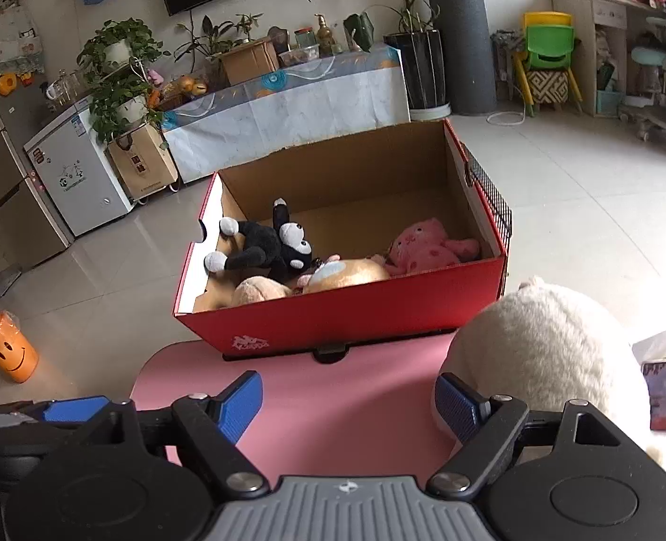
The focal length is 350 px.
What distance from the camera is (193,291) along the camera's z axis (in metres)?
0.369

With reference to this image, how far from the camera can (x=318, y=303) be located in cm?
31.5

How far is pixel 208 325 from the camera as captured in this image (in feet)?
1.144

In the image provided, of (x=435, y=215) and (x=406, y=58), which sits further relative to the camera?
(x=406, y=58)

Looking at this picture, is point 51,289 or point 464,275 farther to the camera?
point 51,289

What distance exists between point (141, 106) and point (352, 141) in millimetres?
1573

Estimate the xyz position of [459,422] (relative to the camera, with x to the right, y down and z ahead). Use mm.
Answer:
(40, 48, 99)

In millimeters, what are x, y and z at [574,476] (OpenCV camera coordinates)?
(46, 39, 47)

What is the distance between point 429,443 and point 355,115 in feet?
5.102

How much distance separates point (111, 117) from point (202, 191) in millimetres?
666

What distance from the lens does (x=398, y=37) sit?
1326mm

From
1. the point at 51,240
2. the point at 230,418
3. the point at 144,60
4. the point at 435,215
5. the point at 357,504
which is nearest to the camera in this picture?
the point at 357,504

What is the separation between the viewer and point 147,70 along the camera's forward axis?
1466 millimetres

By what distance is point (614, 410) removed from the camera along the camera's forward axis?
0.134 meters

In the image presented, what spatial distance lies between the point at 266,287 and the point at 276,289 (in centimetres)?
1.3

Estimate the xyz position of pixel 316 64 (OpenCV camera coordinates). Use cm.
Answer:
(-8.1, -93.2, 139.5)

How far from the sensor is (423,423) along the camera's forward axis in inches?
11.69

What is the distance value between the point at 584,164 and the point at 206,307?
132.7 cm

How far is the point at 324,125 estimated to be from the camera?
1.591 metres

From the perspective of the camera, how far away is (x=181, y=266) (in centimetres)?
112.7

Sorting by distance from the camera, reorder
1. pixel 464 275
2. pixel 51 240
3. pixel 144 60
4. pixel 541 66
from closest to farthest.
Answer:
pixel 464 275 → pixel 541 66 → pixel 144 60 → pixel 51 240

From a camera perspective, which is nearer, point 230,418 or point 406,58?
point 230,418

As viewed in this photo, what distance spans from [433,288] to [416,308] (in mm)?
34
